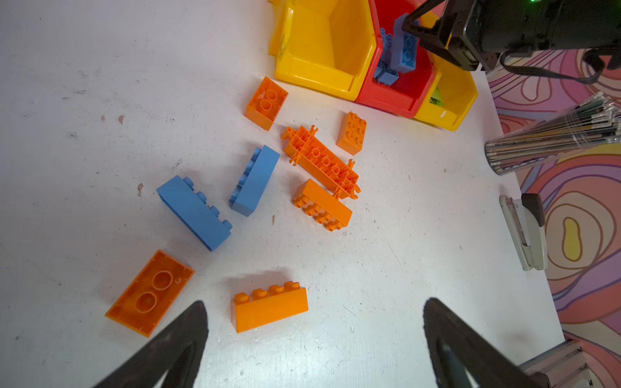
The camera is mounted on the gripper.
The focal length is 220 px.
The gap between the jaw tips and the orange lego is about 109 mm.
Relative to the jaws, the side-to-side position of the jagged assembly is 14 mm to the right.
